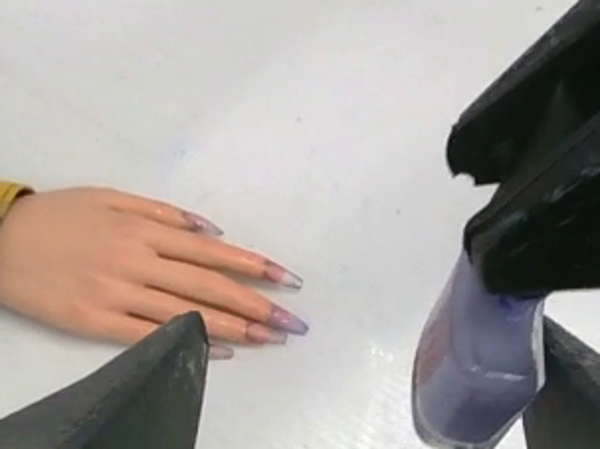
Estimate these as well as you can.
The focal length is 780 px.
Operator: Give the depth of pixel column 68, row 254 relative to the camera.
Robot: 16 in.
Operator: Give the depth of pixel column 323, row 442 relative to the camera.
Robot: 16 in.
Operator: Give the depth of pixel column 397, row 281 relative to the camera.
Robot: 18 in.
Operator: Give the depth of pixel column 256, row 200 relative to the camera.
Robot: 19 in.
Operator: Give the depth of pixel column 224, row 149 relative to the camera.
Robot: 19 in.
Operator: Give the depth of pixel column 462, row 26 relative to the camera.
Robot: 22 in.
